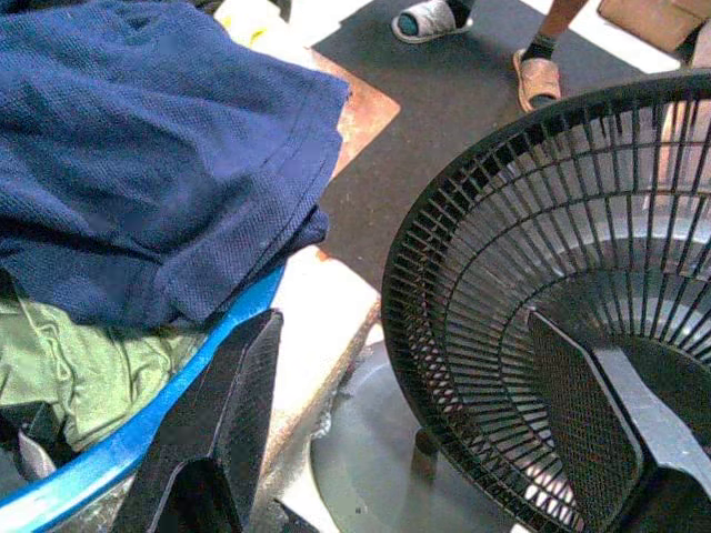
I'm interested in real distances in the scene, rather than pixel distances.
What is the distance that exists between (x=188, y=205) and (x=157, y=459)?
11.2 cm

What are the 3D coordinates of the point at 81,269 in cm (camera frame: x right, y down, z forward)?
(-10.6, 0.3, 17.4)

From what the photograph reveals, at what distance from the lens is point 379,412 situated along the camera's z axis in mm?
708

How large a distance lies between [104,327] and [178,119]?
11.8 cm

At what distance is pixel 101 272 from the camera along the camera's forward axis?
0.18 metres

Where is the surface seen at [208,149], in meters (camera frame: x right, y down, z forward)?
(-0.053, -0.040, 0.161)

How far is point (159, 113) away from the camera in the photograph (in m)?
0.16

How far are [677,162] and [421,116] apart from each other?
0.90 meters

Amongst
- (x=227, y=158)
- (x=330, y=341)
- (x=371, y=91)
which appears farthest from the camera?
(x=371, y=91)

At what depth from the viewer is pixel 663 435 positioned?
0.07 meters

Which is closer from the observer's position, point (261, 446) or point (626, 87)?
point (261, 446)

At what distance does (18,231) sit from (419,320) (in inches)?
9.80

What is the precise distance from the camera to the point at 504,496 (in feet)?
1.22

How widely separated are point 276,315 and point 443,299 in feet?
0.71

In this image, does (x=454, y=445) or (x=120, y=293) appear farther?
(x=454, y=445)

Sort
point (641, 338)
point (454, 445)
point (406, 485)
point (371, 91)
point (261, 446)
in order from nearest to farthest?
point (261, 446) → point (641, 338) → point (454, 445) → point (406, 485) → point (371, 91)

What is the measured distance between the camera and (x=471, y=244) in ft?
0.91

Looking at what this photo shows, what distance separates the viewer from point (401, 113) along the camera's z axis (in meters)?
1.03

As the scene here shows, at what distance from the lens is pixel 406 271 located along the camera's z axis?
0.31 metres

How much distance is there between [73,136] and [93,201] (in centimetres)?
2.3

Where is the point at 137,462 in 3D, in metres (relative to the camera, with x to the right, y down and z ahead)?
(-0.068, 0.063, 0.139)

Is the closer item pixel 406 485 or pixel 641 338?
pixel 641 338

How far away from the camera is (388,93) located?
1.06m
